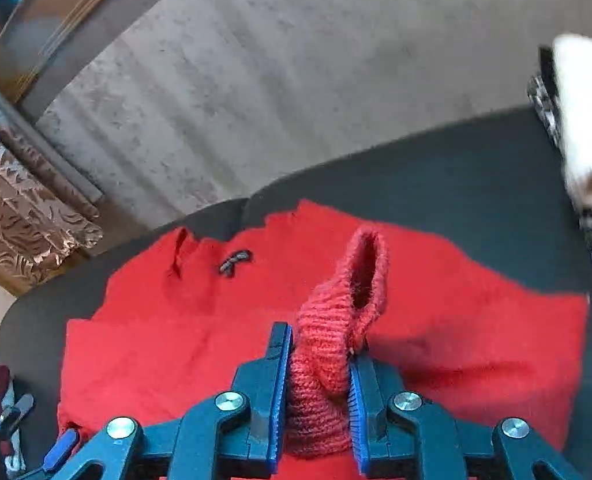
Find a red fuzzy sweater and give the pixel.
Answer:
(460, 343)

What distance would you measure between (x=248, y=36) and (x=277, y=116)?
135mm

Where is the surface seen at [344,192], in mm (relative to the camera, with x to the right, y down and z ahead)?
(47, -46, 339)

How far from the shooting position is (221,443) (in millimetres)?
69

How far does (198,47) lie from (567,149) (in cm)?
46.9

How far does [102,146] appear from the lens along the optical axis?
57.1cm

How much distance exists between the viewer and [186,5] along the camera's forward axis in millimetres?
389

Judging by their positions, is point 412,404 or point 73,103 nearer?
point 412,404

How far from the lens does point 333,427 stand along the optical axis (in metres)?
0.101

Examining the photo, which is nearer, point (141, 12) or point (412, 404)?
point (412, 404)

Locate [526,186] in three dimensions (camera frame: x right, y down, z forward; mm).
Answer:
(184, -42, 237)

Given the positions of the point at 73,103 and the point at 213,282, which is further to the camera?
the point at 73,103

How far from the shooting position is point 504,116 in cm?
29.1

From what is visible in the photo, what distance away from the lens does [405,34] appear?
39.0 centimetres

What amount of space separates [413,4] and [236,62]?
25.9 cm

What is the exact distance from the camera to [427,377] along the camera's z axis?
17.5cm

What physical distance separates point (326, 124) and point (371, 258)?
0.445m

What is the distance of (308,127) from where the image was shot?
1.735 ft

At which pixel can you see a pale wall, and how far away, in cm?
(373, 37), 40.2 cm
